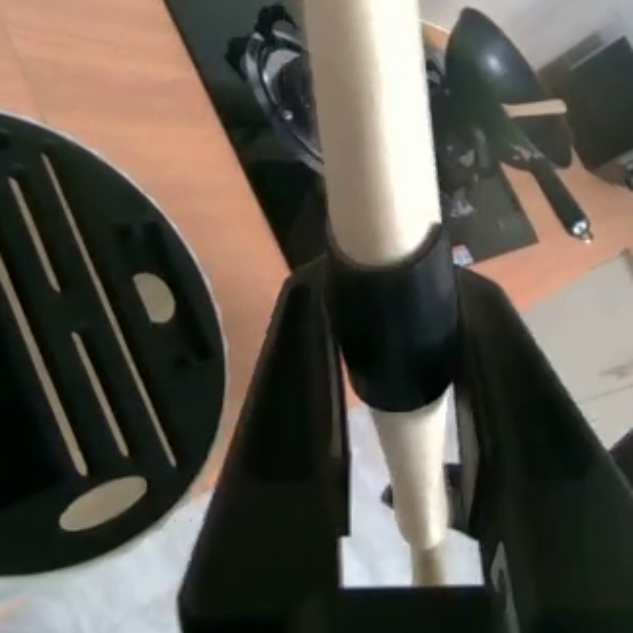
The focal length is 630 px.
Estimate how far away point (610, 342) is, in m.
1.824
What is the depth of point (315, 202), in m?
0.662
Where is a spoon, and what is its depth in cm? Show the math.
Pixel: (104, 508)
Edges: (59, 525), (145, 482)
Span in pixels = √((145 − 59)² + (525 − 482)²) = 96 px
True span ≈ 2.5 cm
Depth = focal length × true span ÷ span in pixels = 630 × 2.5 ÷ 96 = 16.4 cm
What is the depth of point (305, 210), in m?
0.648
